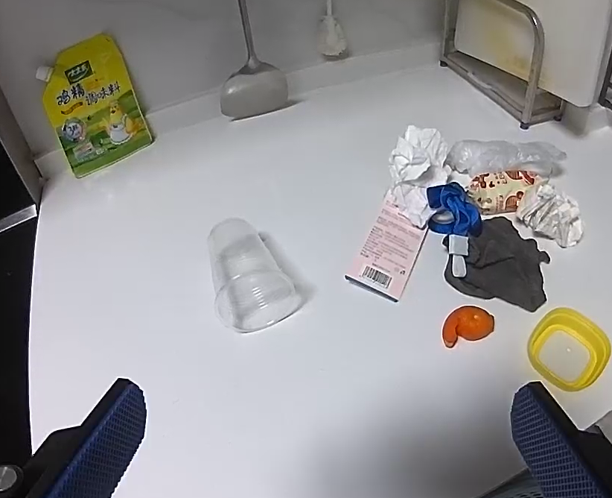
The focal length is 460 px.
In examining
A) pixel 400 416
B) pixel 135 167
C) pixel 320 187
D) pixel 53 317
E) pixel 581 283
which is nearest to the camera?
pixel 400 416

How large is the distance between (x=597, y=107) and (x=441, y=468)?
0.532 metres

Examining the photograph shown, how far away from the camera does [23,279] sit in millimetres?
470

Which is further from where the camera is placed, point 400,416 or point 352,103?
point 352,103

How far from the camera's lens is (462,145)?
488mm

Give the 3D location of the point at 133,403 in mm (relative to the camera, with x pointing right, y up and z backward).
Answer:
(-42, -37, -101)

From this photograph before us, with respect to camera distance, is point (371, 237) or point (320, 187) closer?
point (371, 237)

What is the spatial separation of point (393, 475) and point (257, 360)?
0.484 ft

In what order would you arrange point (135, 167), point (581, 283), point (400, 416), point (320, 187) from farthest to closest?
point (135, 167) > point (320, 187) > point (581, 283) > point (400, 416)

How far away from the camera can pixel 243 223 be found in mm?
489

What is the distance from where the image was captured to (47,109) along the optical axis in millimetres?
521

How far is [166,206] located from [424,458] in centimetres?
39.2

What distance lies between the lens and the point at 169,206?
52.4 centimetres

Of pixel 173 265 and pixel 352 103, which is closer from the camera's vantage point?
pixel 173 265

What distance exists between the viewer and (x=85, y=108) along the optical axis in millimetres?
548

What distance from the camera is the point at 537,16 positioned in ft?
1.523

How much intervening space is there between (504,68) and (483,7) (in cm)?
9.8

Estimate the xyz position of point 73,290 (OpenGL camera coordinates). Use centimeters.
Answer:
(-25.4, -4.4, -45.1)

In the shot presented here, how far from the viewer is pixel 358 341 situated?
0.381m

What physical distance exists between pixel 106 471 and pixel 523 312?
380 millimetres

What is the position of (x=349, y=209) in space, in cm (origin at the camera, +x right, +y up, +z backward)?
(4.7, 4.2, -48.8)

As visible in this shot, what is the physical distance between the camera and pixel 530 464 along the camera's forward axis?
9.3cm

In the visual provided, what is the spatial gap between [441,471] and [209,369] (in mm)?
207
